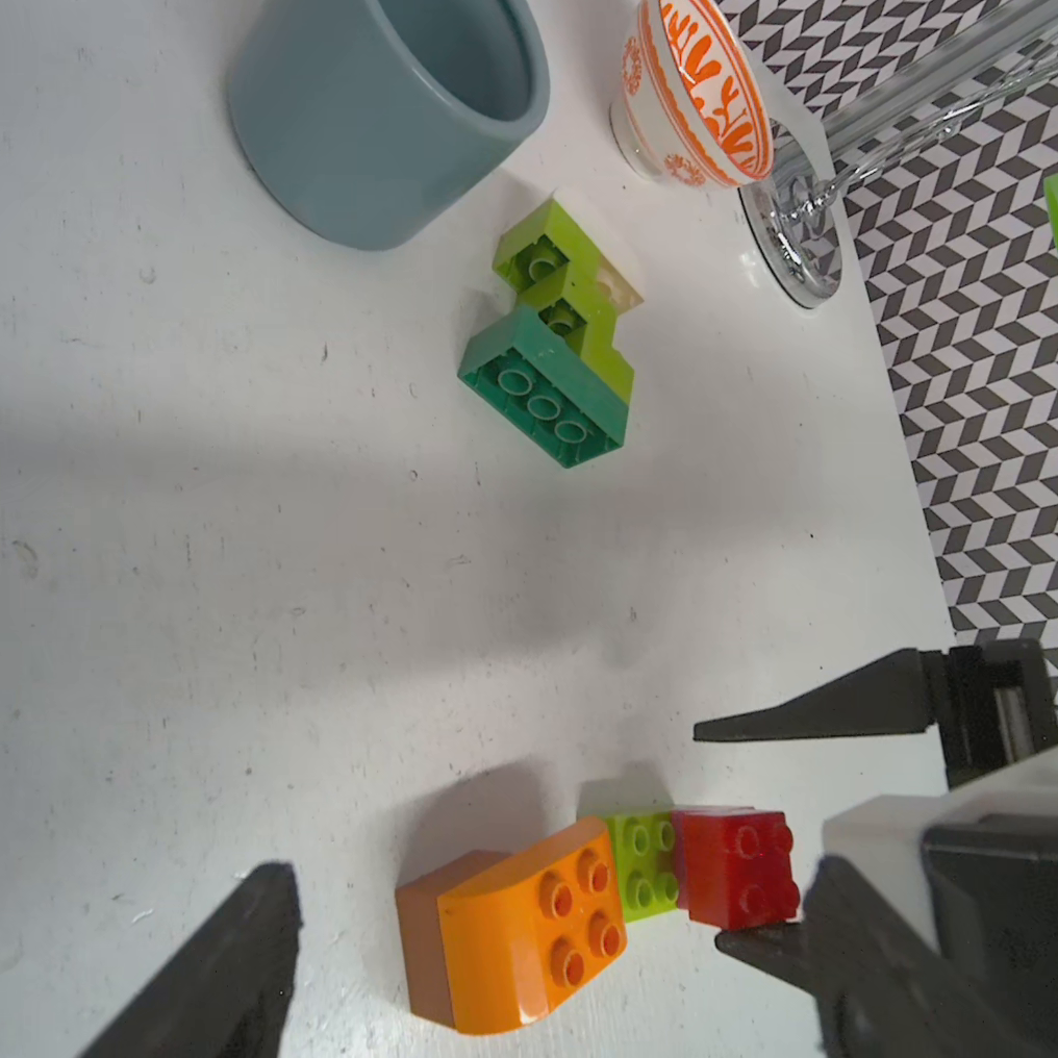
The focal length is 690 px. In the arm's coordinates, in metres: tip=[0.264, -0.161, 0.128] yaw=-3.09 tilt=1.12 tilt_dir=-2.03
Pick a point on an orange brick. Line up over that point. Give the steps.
Orange brick: pixel (530, 921)
Spot straight below the gripper: (190, 854)
Gap right in the image ≈ 0.078 m
Gap up in the image ≈ -0.016 m
Image right, in the arm's axes = (cos(yaw), sin(yaw)) = (cos(-3.09), sin(-3.09)) = (-0.999, -0.052)
Image up, in the arm's axes = (-sin(yaw), cos(yaw)) = (0.052, -0.999)
Move = gap right × image right + gap up × image up = 0.078 × (-0.999, -0.052) + (-0.016) × (0.052, -0.999) = (-0.079, 0.012) m
New position = tip + move = (0.264, -0.161) + (-0.079, 0.012) = (0.185, -0.149) m
Length of the move = √((-0.079)² + 0.012²) = 0.080 m
Already lined up (within 0.02 m)? 0.080 ≥ 0.02, so no
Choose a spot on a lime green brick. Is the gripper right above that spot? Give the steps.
Lime green brick: pixel (640, 834)
Spot straight below the gripper: (190, 854)
Gap right in the image ≈ 0.134 m
Gap up in the image ≈ 0.003 m
Image right, in the arm's axes = (cos(yaw), sin(yaw)) = (cos(-3.09), sin(-3.09)) = (-0.999, -0.052)
Image up, in the arm's axes = (-sin(yaw), cos(yaw)) = (0.052, -0.999)
Move = gap right × image right + gap up × image up = 0.134 × (-0.999, -0.052) + 0.003 × (0.052, -0.999) = (-0.134, -0.010) m
New position = tip + move = (0.264, -0.161) + (-0.134, -0.010) = (0.130, -0.171) m
Length of the move = √((-0.134)² + (-0.010)²) = 0.134 m
Lined up (within 0.02 m)? 0.134 ≥ 0.02, so no
